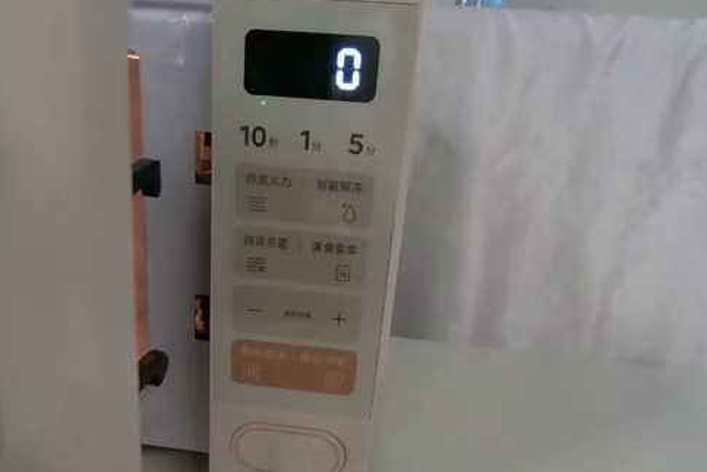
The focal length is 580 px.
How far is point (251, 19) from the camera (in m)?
0.221
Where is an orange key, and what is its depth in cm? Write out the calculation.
Location: (293, 367)
Edge pixels: (231, 359), (356, 374)
Size in the image = √((356 - 231)² + (374 - 359)²) = 126 px
True size ≈ 5.9 cm
Depth = focal length · true size / size in the image = 580 · 5.9 / 126 = 27.2 cm
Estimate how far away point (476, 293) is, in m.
0.608
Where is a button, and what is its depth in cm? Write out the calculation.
Location: (287, 452)
Edge pixels: (232, 445), (344, 456)
Size in the image = √((344 - 232)² + (456 - 445)²) = 113 px
True size ≈ 5.6 cm
Depth = focal length · true size / size in the image = 580 · 5.6 / 113 = 28.7 cm
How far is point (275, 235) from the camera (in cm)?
24.9
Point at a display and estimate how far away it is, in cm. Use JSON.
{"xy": [311, 66], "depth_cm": 22.4}
